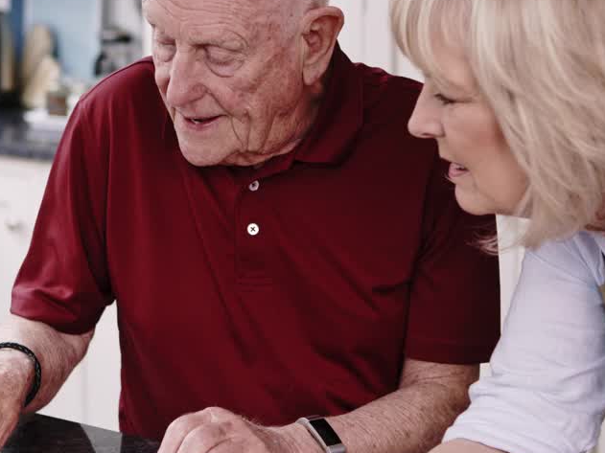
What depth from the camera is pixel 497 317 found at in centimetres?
168

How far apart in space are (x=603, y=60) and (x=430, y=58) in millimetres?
156

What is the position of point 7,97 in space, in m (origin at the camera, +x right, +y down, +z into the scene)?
(-0.86, -0.38, 3.81)

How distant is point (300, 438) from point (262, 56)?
472 mm

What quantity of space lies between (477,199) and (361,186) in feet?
1.49

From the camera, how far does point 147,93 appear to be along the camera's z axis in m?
1.77

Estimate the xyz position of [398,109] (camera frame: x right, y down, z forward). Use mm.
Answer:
(126, -154, 1719)

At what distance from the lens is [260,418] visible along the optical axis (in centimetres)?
171

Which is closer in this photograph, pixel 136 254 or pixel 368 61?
pixel 136 254

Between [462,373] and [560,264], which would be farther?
[462,373]

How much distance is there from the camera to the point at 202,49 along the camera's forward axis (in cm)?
157

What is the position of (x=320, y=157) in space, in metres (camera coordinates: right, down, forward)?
(0.02, -0.09, 1.67)

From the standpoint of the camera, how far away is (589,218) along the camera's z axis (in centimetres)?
119

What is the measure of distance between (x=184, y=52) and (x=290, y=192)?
9.5 inches

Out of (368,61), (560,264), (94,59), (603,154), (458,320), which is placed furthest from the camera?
(94,59)

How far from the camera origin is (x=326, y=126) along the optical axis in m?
1.68

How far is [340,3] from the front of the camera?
2.82 m

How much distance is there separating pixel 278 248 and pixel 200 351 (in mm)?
172

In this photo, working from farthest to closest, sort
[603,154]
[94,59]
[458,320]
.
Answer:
[94,59] → [458,320] → [603,154]

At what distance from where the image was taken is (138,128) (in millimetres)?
1745

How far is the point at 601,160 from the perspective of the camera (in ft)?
3.73

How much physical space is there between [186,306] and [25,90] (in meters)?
2.29

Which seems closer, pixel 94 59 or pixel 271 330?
pixel 271 330
